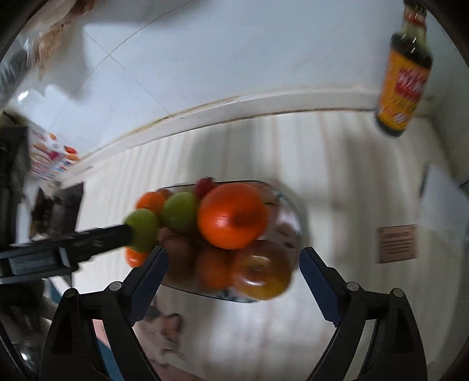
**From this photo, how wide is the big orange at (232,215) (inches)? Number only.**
3.2

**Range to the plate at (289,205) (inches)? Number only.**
8.3

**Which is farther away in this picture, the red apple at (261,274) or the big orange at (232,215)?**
big orange

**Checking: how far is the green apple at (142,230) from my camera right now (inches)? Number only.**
8.0

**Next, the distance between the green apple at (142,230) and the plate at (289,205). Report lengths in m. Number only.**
0.182

